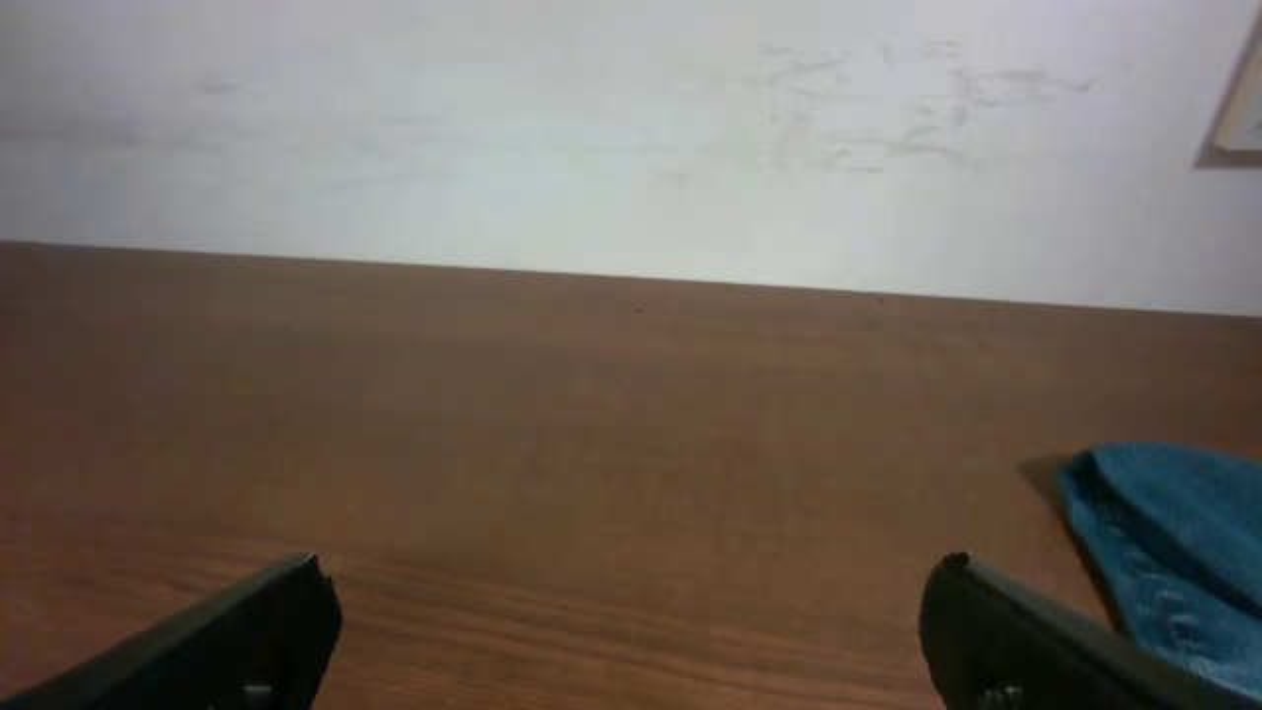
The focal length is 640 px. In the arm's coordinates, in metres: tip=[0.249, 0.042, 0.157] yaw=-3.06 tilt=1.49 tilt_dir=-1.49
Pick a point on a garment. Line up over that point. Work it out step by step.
Garment: at (1164, 501)
Going straight down, the gripper lands: below the image
Error right in the image ~ 0.265 m
Error up in the image ~ 0.174 m
Image right, in the arm's axes = (cos(yaw), sin(yaw)) = (cos(-3.06), sin(-3.06)) = (-0.997, -0.082)
Image up, in the arm's axes = (-sin(yaw), cos(yaw)) = (0.082, -0.997)
Move = error right * image right + error up * image up = 0.265 * (-0.997, -0.082) + 0.174 * (0.082, -0.997) = (-0.250, -0.195) m
Goal = tip + move = (0.249, 0.042) + (-0.250, -0.195) = (-0.001, -0.153) m
Length of the move = sqrt((-0.250)**2 + (-0.195)**2) = 0.317 m
Already lined up (within 0.02 m)? 0.317 >= 0.02, so no
